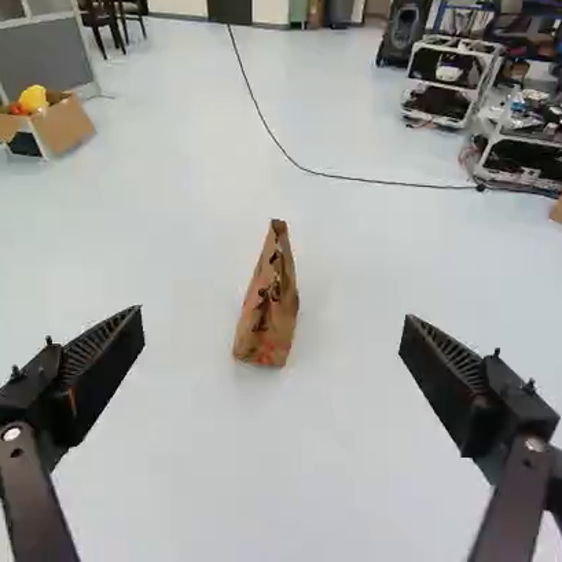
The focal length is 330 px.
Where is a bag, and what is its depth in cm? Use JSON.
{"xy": [268, 301], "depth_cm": 95.4}
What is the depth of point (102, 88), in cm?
330.4
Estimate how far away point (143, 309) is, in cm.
123.6
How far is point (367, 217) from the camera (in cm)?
171.1
